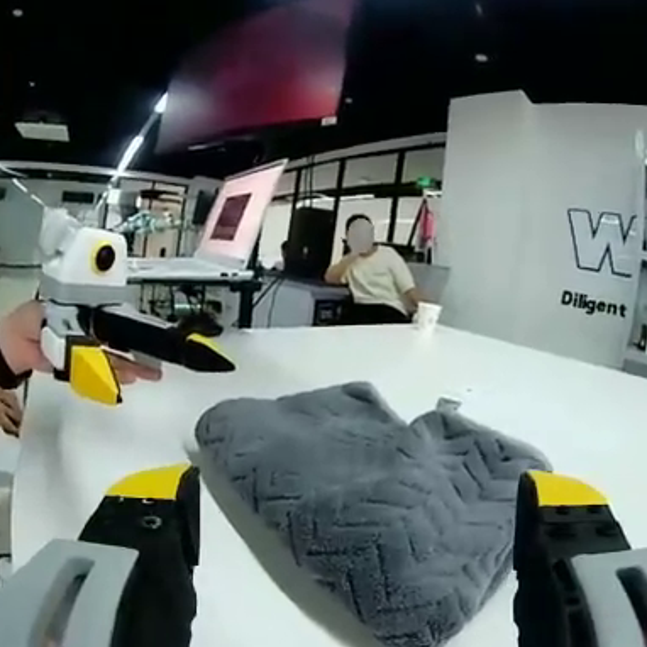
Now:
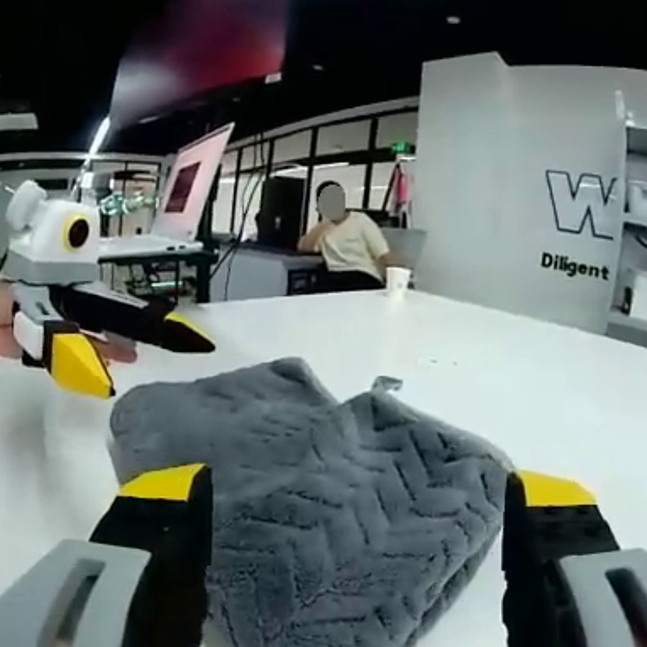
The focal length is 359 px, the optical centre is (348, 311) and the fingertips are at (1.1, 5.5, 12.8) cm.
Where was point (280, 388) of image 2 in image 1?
[353, 407]
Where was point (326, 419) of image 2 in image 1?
[402, 431]
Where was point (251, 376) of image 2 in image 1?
[327, 396]
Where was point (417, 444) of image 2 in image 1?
[480, 449]
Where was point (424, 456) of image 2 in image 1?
[485, 458]
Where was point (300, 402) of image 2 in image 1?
[372, 419]
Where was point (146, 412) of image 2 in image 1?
[237, 423]
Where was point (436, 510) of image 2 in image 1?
[498, 497]
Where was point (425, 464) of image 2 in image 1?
[487, 464]
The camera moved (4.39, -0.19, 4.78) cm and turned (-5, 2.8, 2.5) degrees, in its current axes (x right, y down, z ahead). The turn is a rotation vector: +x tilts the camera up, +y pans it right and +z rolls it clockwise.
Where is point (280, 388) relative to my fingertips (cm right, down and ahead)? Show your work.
Match in image 1: (353, 407)
Lens distortion: small
Corrected for the turn = (353, 407) rotated by (5, -2.8, -2.5) degrees = (339, 374)
Parallax in x = 339 − 280 = 59 px
Pixels from centre = 339 − 348 = -9 px
Depth = (focal length × move right − pixels from centre × move ahead) / parallax = (359 × 4.39 − (-9) × 4.78) / 59 = (1576.01 − (-43.02)) / 59 = 1619.03 / 59 = 27.4 cm
Right of the camera ≈ -5.4 cm
Down from the camera ≈ 6.1 cm
From the fingertips = (right, down, depth) − fingertips = (-5.4, 6.1, 27.4) − (1.1, 5.5, 12.8) = (-6.5, 0.6, 14.6) cm
Between the fingers? no
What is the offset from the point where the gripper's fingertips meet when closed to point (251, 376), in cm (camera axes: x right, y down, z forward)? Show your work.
Match in image 1: (327, 396)
Lens distortion: small
Corrected for the turn = (327, 396) rotated by (5, -2.8, -2.5) degrees = (313, 365)
Parallax in x = 313 − 251 = 62 px
Pixels from centre = 313 − 348 = -35 px
Depth = (focal length × move right − pixels from centre × move ahead) / parallax = (359 × 4.39 − (-35) × 4.78) / 62 = (1576.01 − (-167.3)) / 62 = 1743.31 / 62 = 28.1 cm
Right of the camera ≈ -7.9 cm
Down from the camera ≈ 5.3 cm
From the fingertips = (right, down, depth) − fingertips = (-7.9, 5.3, 28.1) − (1.1, 5.5, 12.8) = (-9.0, -0.2, 15.3) cm
Between the fingers? no
